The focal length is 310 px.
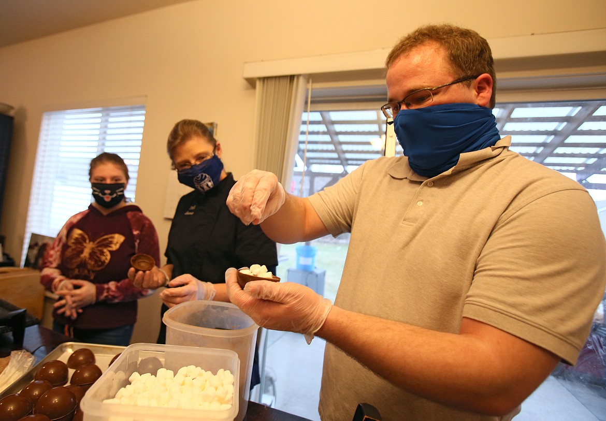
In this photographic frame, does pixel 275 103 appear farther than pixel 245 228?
Yes

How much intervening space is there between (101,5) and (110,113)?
970 millimetres

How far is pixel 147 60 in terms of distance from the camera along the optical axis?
285 centimetres

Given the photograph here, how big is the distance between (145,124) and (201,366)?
8.54 ft

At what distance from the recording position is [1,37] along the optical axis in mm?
3668

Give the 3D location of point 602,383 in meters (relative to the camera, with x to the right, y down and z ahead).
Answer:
(1.54, 0.89, 1.59)

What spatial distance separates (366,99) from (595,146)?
133cm

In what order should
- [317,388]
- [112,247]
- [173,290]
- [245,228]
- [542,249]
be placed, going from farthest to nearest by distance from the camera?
[317,388]
[112,247]
[245,228]
[173,290]
[542,249]

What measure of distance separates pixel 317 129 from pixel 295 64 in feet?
1.61

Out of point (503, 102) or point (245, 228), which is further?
point (503, 102)

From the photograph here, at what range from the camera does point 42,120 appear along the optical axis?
3.48 metres

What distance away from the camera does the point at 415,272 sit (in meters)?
0.88

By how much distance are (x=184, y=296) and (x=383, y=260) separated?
2.63ft

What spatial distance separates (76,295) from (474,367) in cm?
189

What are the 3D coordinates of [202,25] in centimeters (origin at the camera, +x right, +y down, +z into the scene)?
(-84, -155, 259)

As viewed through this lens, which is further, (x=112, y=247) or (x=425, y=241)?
(x=112, y=247)

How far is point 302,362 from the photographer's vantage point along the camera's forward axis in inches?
88.7

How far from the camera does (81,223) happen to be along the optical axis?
189cm

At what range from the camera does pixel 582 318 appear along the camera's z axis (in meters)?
0.62

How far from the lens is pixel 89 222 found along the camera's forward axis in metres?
1.88

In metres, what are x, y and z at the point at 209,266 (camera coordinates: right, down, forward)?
(-0.47, 0.28, 1.54)

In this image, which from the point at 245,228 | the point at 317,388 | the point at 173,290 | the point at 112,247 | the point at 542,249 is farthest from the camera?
the point at 317,388

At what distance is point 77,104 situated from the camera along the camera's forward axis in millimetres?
3258
